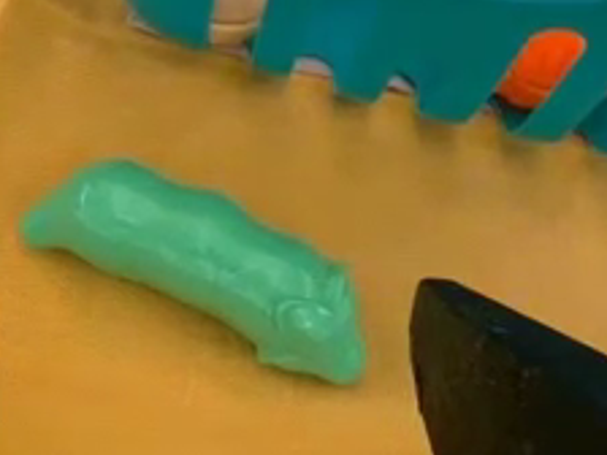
What's the range from the camera to point 90,337?
It's roughly 0.217 m from the lens.

How far is point 391,399 from where the picture was taken?
Estimated at 0.230 m.

What depth does the camera see point 277,120 at?
Around 0.261 m.

From the camera, how far is point 359,285?
Maybe 0.242 m.

Can you tell how far point 36,288 is from the camera?
Maybe 0.221 m.

